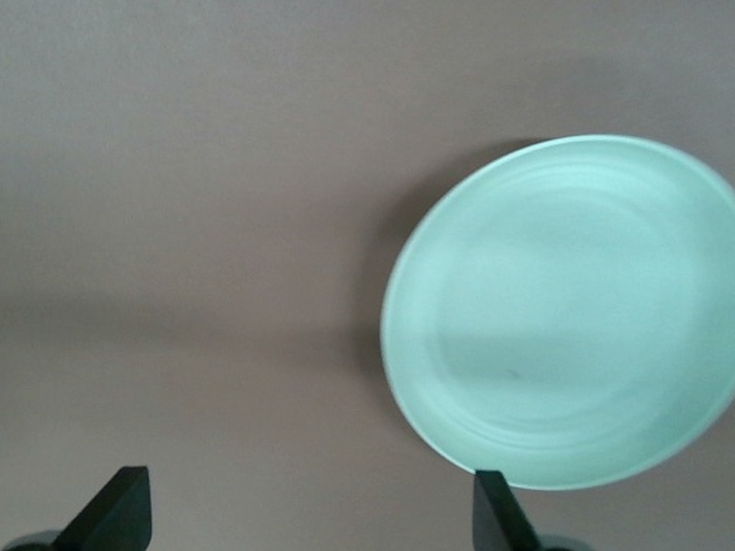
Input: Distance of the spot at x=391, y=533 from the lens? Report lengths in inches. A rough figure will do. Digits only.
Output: 15
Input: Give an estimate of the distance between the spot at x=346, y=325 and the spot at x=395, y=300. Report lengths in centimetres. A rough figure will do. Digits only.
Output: 4
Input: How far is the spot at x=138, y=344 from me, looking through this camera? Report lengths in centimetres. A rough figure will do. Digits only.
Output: 35
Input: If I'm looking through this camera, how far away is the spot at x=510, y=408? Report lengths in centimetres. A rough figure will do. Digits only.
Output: 36
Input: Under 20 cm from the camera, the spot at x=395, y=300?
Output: no
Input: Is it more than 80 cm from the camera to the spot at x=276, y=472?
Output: no
